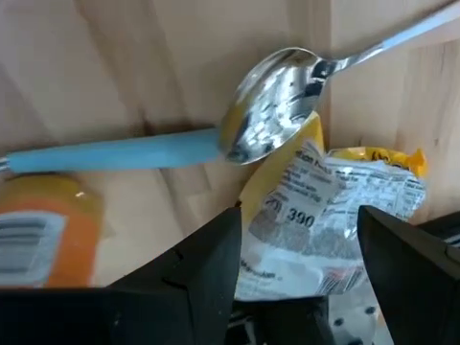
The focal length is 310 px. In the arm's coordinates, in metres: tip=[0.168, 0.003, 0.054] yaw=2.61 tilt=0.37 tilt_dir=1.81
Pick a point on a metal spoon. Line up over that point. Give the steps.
Metal spoon: at (274, 101)
Where the gripper would land: (272, 153)
Error right in the picture ~ 0.002 m
Error up in the picture ~ 0.024 m
Picture right, in the arm's axes = (cos(yaw), sin(yaw)) = (cos(2.61), sin(2.61)) = (-0.862, 0.507)
Picture up, in the arm's axes = (-sin(yaw), cos(yaw)) = (-0.507, -0.862)
Move = error right * picture right + error up * picture up = 0.002 * (-0.862, 0.507) + 0.024 * (-0.507, -0.862) = (-0.014, -0.020) m
Target = tip + move = (0.168, 0.003) + (-0.014, -0.020) = (0.154, -0.017) m
Length of the move = sqrt((-0.014)**2 + (-0.020)**2) = 0.024 m
Lined up before moving (within 0.02 m)? 0.024 >= 0.02, so no
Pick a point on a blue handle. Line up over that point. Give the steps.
Blue handle: at (116, 151)
Where the gripper would land: (272, 153)
Error right in the picture ~ -0.070 m
Error up in the picture ~ 0.004 m
Picture right, in the arm's axes = (cos(yaw), sin(yaw)) = (cos(2.61), sin(2.61)) = (-0.862, 0.507)
Picture up, in the arm's axes = (-sin(yaw), cos(yaw)) = (-0.507, -0.862)
Move = error right * picture right + error up * picture up = -0.070 * (-0.862, 0.507) + 0.004 * (-0.507, -0.862) = (0.058, -0.039) m
Target = tip + move = (0.168, 0.003) + (0.058, -0.039) = (0.226, -0.036) m
Length of the move = sqrt(0.058**2 + (-0.039)**2) = 0.070 m
Lined up before moving (within 0.02 m)? 0.070 >= 0.02, so no
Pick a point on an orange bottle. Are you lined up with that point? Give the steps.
Orange bottle: at (34, 225)
Where the gripper would land: (272, 153)
Error right in the picture ~ -0.106 m
Error up in the picture ~ -0.016 m
Picture right, in the arm's axes = (cos(yaw), sin(yaw)) = (cos(2.61), sin(2.61)) = (-0.862, 0.507)
Picture up, in the arm's axes = (-sin(yaw), cos(yaw)) = (-0.507, -0.862)
Move = error right * picture right + error up * picture up = -0.106 * (-0.862, 0.507) + (-0.016) * (-0.507, -0.862) = (0.099, -0.040) m
Target = tip + move = (0.168, 0.003) + (0.099, -0.040) = (0.267, -0.037) m
Length of the move = sqrt(0.099**2 + (-0.040)**2) = 0.107 m
Lined up (within 0.02 m)? 0.107 >= 0.02, so no
